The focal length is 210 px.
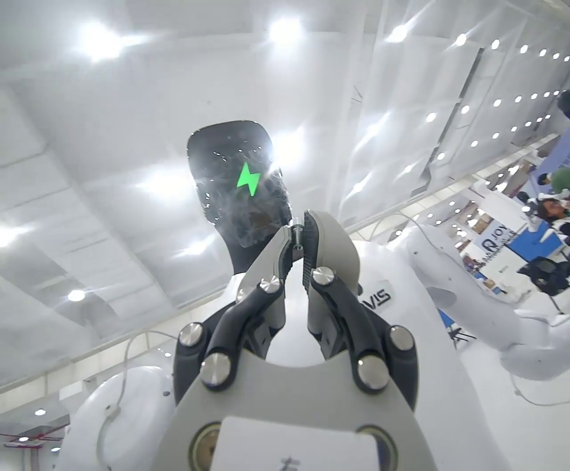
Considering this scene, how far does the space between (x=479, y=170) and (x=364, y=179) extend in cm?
310.9

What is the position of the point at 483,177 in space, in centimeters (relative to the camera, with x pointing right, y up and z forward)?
(431.2, 104.6, 483.2)

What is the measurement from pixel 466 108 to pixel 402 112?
1.502 m

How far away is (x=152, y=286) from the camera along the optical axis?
409.0 centimetres

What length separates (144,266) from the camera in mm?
3890

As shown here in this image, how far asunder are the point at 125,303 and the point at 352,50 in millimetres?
6114

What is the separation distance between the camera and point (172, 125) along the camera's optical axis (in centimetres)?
289.2

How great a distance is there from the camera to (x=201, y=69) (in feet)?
8.694

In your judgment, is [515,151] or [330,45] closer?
[330,45]

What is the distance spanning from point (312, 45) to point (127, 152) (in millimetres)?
3005

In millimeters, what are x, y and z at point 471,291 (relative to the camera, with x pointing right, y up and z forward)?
(302, -118, 361)

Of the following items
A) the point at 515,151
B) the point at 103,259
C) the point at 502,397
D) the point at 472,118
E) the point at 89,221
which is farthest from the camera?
the point at 515,151

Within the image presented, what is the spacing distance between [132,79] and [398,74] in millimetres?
3812

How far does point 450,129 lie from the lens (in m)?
4.304

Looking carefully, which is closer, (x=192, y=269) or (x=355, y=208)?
(x=192, y=269)

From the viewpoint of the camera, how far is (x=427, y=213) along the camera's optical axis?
16.671 feet

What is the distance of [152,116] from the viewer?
2777 millimetres

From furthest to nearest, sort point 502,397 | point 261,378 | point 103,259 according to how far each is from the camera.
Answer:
point 103,259 → point 502,397 → point 261,378

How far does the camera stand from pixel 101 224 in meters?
3.159

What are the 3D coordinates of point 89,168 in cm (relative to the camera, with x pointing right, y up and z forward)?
(-307.1, 80.7, 290.2)

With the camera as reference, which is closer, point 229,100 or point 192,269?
point 229,100

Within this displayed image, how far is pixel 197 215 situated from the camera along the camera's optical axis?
3.596 metres

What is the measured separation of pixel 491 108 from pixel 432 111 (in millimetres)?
1542
